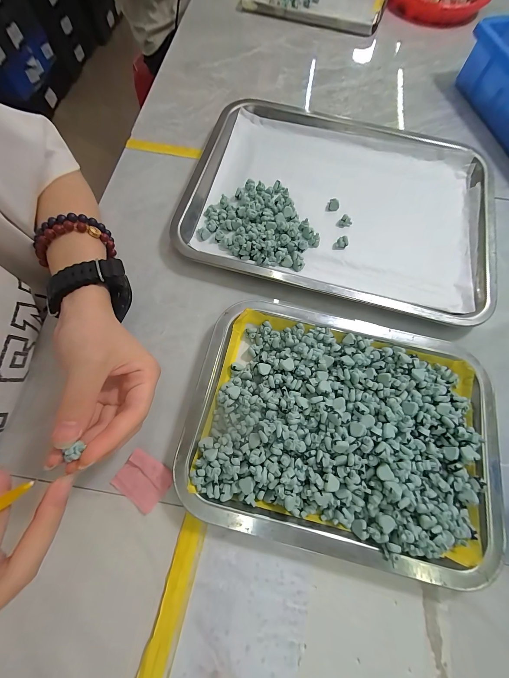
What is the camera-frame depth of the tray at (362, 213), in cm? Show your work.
Opposite edges: (178, 203), (496, 284)
Physical size across the view: about 40.0 cm
Size in pixels = sqrt((496 - 178)^2 + (284 - 203)^2) = 328 px
Focal length: about 250 px
Depth = focal length * physical size / size in pixels = 250 * 40.0 / 328 = 30.5 cm
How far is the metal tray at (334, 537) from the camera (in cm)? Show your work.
Opposite edges: (178, 441), (505, 531)
Physical size across the view: about 29.5 cm
Size in pixels = sqrt((505 - 178)^2 + (531 - 441)^2) = 339 px
Depth = focal length * physical size / size in pixels = 250 * 29.5 / 339 = 21.8 cm
